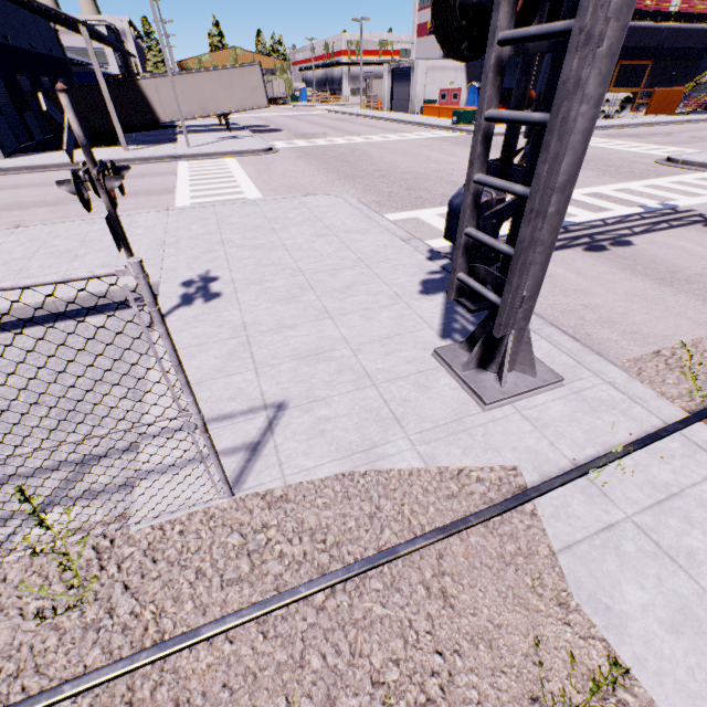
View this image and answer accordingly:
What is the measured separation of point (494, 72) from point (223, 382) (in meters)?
3.95

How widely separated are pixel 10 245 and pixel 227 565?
9736 mm

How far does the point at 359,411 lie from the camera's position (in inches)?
150

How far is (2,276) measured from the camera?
673 centimetres

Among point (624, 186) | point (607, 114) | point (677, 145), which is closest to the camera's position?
point (624, 186)

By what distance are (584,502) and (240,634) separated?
2781mm

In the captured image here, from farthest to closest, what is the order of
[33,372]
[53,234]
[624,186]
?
[624,186] → [53,234] → [33,372]

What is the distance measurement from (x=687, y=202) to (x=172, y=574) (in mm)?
15661

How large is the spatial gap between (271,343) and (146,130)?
45784mm

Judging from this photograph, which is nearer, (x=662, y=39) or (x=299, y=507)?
(x=299, y=507)

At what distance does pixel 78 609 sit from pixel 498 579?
2.83m

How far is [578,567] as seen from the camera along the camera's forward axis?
255cm

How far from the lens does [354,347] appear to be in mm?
4734

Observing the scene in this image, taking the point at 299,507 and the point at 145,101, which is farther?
the point at 145,101

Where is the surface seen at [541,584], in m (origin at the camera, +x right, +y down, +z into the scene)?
(1.31, 1.61, 2.45)

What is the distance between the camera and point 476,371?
4.14 m

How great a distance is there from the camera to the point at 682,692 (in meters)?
2.02

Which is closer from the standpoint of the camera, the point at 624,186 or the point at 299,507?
the point at 299,507

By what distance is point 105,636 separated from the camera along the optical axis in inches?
86.1

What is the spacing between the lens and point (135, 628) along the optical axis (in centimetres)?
222

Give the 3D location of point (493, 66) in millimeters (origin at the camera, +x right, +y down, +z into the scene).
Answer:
(1080, -2216, 2732)

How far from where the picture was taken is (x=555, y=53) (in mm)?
2543

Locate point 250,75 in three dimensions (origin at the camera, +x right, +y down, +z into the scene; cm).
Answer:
(-778, -2093, 2662)
